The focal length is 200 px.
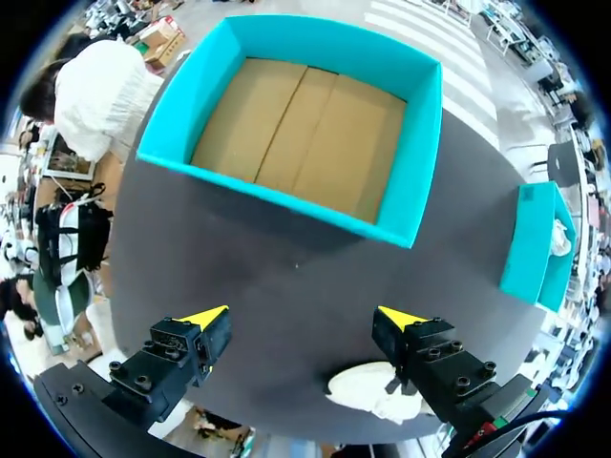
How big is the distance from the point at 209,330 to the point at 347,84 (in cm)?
42.1

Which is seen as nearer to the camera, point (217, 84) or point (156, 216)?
point (217, 84)

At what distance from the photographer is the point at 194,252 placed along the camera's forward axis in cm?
34.5

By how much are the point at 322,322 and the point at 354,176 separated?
0.863 feet

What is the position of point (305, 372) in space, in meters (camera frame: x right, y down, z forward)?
(0.005, 0.293, 0.353)

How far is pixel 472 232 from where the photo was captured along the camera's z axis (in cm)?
31.8

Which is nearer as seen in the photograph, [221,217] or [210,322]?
[210,322]

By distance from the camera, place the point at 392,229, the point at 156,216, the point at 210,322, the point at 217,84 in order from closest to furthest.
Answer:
the point at 210,322 → the point at 392,229 → the point at 217,84 → the point at 156,216

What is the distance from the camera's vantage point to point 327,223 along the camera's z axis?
32.9 centimetres

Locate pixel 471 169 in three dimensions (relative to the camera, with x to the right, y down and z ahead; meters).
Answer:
(0.362, -0.139, 0.309)

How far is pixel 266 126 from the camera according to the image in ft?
1.046

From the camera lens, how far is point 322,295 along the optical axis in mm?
340

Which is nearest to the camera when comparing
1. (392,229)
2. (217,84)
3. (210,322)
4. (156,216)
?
(210,322)

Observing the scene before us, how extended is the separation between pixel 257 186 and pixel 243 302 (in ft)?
0.794

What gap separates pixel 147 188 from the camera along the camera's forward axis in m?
0.341

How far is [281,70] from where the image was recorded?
0.306 m

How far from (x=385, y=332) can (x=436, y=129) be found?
231 mm

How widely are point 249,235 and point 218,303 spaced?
15.3cm

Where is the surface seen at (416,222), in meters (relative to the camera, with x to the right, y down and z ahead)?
(0.119, -0.012, 0.189)

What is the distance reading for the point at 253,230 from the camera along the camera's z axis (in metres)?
0.337

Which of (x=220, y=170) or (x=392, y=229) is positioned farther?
(x=220, y=170)

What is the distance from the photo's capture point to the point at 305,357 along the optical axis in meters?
0.350

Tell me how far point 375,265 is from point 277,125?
11.82 inches
